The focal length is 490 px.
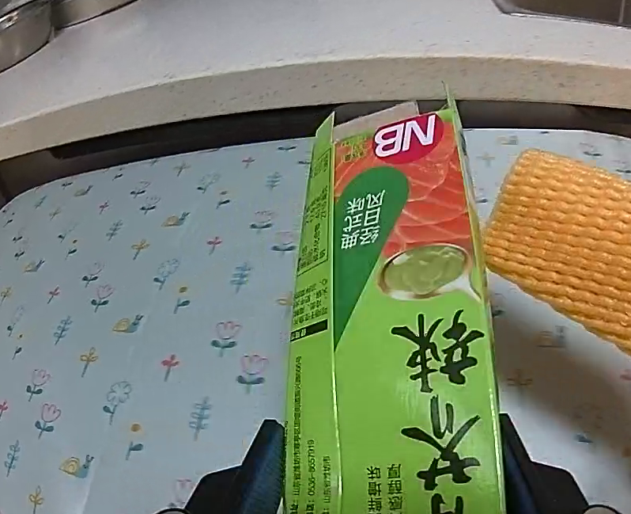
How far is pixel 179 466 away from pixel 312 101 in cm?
29.4

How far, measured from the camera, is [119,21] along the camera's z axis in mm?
598

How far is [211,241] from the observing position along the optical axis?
338 millimetres

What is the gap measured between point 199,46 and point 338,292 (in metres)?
0.40

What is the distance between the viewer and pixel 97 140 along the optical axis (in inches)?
17.02

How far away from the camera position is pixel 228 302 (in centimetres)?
29.5

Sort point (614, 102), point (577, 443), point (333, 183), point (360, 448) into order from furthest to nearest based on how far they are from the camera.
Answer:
point (614, 102)
point (577, 443)
point (333, 183)
point (360, 448)

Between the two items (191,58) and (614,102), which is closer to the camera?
(614,102)

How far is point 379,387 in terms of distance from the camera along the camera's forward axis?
105 millimetres

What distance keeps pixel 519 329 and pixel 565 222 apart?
10.8 cm

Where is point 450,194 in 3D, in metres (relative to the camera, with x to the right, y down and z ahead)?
(0.034, -0.016, 0.120)

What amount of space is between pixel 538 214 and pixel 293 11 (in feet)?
1.35

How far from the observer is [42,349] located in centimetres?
29.6

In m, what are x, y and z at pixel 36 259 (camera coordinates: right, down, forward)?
(-0.240, -0.003, 0.368)

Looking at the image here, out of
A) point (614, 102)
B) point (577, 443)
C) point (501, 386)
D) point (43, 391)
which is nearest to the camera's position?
point (577, 443)

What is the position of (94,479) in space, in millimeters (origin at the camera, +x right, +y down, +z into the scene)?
(-124, 115, 224)

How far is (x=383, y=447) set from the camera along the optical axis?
0.317 ft

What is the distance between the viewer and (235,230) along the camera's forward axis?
34.1 cm

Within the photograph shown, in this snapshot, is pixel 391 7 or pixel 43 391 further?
pixel 391 7

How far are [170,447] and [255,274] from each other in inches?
4.77

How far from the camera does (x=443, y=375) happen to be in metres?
0.10

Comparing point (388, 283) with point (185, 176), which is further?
point (185, 176)

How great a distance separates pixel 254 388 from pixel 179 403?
44 millimetres
